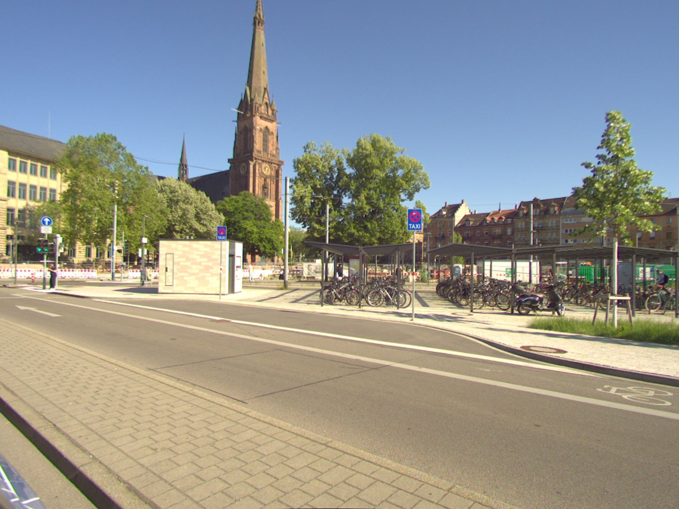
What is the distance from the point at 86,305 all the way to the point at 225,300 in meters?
5.64

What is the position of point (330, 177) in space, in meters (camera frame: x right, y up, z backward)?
(-1.44, 12.33, -69.14)

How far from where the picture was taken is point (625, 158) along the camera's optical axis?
11593mm

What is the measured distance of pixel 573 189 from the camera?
12.2 meters

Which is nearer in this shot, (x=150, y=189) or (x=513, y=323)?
(x=513, y=323)

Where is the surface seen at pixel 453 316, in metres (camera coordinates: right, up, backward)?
(3.99, -2.11, -14.88)

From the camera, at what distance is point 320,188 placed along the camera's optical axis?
6185 cm

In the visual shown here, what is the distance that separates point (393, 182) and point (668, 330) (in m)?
53.0

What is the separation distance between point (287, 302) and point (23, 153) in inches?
2870

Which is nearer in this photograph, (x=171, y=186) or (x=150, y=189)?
(x=150, y=189)

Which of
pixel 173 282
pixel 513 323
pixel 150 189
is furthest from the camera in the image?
pixel 150 189

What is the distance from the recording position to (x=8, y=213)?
7197 centimetres

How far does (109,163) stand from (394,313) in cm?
6072

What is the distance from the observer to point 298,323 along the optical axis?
11.8 metres

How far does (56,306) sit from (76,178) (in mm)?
54423

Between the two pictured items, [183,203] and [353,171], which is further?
[183,203]

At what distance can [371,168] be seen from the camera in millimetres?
60029

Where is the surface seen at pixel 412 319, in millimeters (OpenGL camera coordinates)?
(2256, -1947, -13178)

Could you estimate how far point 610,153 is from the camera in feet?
38.8

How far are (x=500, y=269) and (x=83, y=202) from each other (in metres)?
59.6

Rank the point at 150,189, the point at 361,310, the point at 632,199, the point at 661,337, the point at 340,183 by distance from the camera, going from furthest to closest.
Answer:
the point at 150,189 → the point at 340,183 → the point at 361,310 → the point at 632,199 → the point at 661,337

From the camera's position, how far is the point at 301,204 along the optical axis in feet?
196

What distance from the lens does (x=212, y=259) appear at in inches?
867
